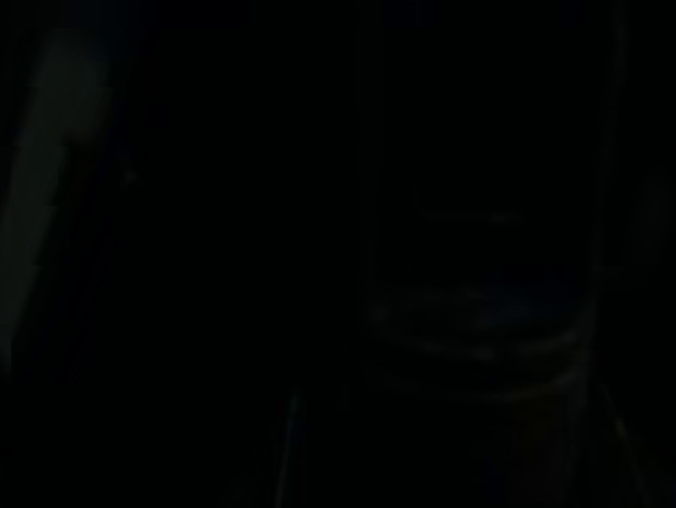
| lens-to-spot at 649,505 distance (inches) | 3 |
| depth to the spot at 562,482 (inches) | 3 |
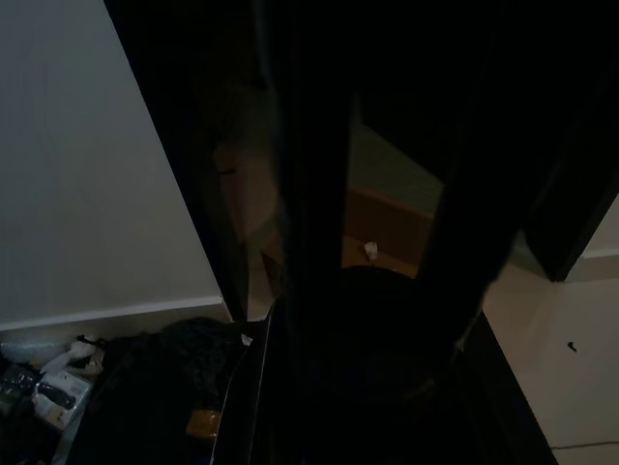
| lens-to-spot at 599,286 distance (inches) | 37 |
| depth to the spot at 204,421 (inches) | 28 |
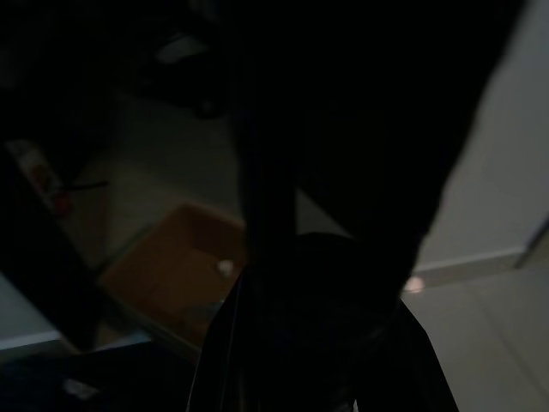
| lens-to-spot at 524,290 distance (inches) | 36 |
| depth to the spot at 43,335 (inches) | 30 |
